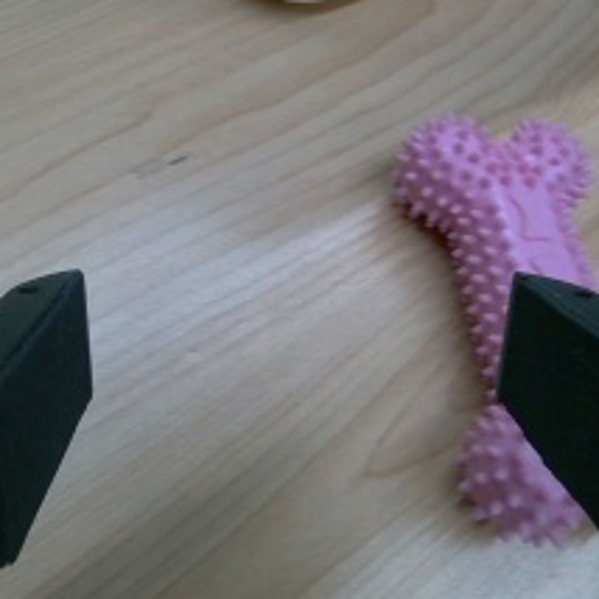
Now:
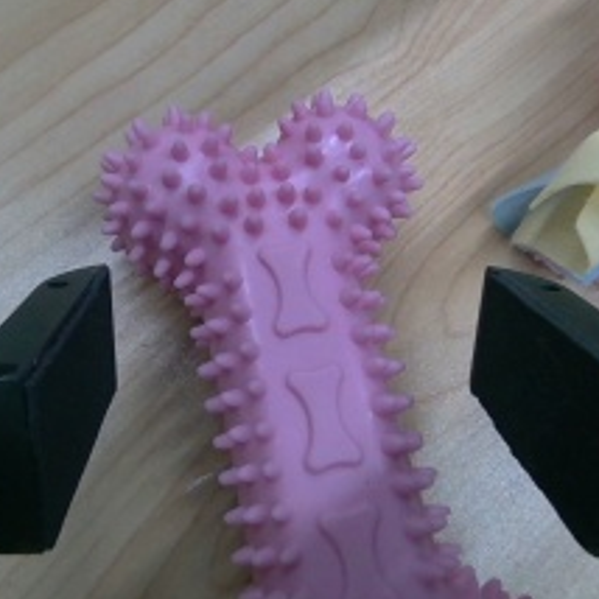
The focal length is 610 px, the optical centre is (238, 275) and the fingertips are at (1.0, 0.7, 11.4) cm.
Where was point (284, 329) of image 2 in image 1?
[528, 236]
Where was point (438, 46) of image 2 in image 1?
[581, 116]
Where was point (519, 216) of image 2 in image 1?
out of view
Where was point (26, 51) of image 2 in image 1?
[318, 80]
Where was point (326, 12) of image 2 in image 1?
[508, 85]
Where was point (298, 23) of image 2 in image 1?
[489, 89]
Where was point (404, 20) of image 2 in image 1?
[559, 97]
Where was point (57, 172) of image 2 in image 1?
[343, 152]
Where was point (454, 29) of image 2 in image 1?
[592, 107]
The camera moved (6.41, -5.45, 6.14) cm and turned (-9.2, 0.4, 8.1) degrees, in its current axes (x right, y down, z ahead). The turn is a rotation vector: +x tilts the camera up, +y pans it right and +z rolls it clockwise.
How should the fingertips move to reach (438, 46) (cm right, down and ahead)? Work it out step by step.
In image 1: (581, 116)
Lens distortion: small
With the camera's turn undone = (581, 116) rotated by (9.2, -0.4, -8.1) degrees = (563, -44)
Parallax in x = 563 - 438 = 125 px
Pixels from centre = 563 - 238 = 325 px
Depth = (focal length × move right - pixels from centre × move ahead) / parallax = (610 × 6.41 - 325 × 6.14) / 125 = (3910.1 - 1995.5) / 125 = 1914.6 / 125 = 15.3 cm
Right of the camera = (x - centre x) × depth / focal length = (438 - 238) × 15.3 / 610 = 5.0 cm
Down from the camera = (y - centre y) × depth / focal length = (46 - 275) × 15.3 / 610 = -5.7 cm
Offset = (right, down, depth) - fingertips = (5.0, -5.7, 15.3) - (1.0, 0.7, 11.4) = (4.0, -6.4, 3.9) cm
Would the fingertips close on that exact spot? no
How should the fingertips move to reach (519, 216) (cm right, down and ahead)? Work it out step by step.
In image 1: out of view, so can't triangulate
Depth ≈ 12.6 cm
Right of the camera = (x - centre x) × depth / focal length = (519 - 238) × 12.6 / 610 = 5.8 cm
Down from the camera = (y - centre y) × depth / focal length = (216 - 275) × 12.6 / 610 = -1.2 cm
Offset = (right, down, depth) - fingertips = (5.8, -1.2, 12.6) - (1.0, 0.7, 11.4) = (4.8, -1.9, 1.2) cm
Would the fingertips close on that exact spot? no
